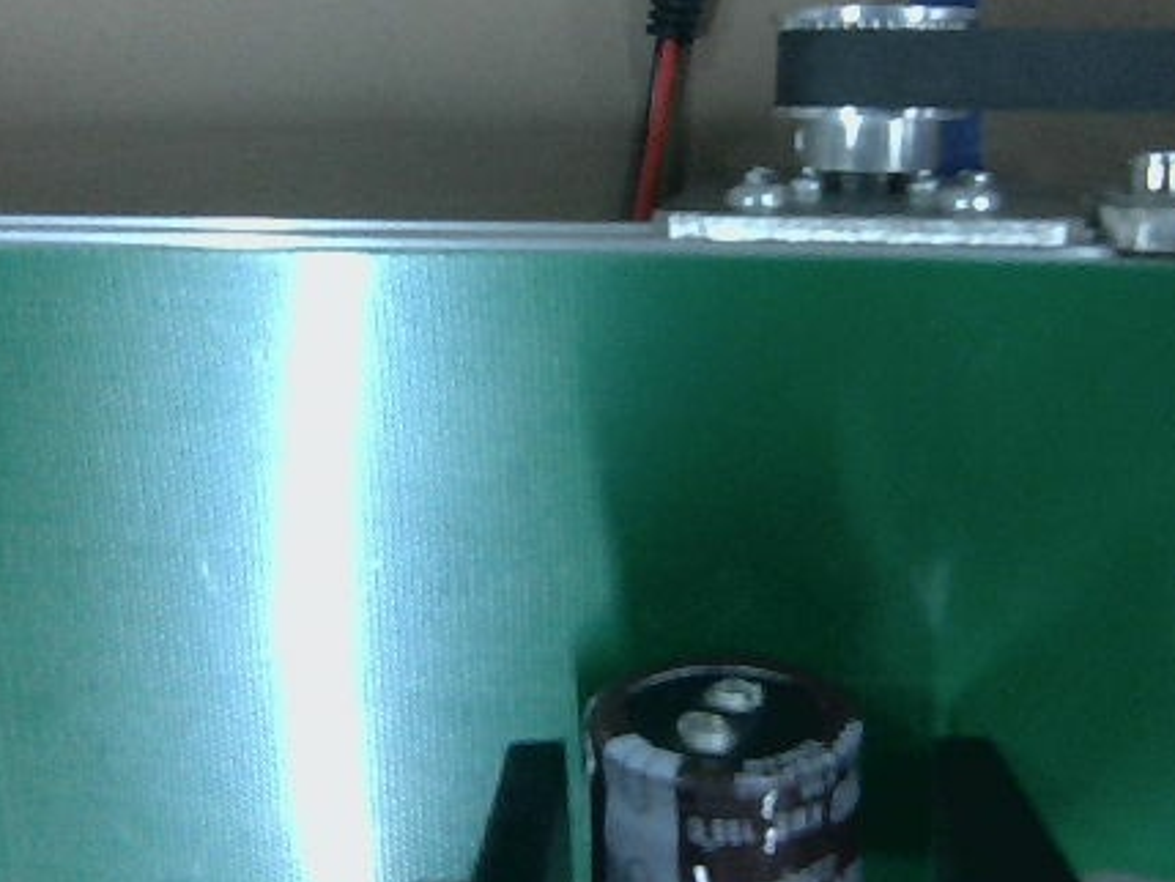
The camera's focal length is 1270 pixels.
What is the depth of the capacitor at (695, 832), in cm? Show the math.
Actual size ≈ 2.8 cm
Endpoints: (595, 832), (858, 832)
Apparent size = 858 − 595 = 263 px
Depth = focal length × actual size ÷ apparent size = 1270 × 2.8 ÷ 263 = 13.5 cm
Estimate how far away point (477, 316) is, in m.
0.15
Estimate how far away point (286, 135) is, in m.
0.22
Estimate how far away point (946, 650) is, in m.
0.15
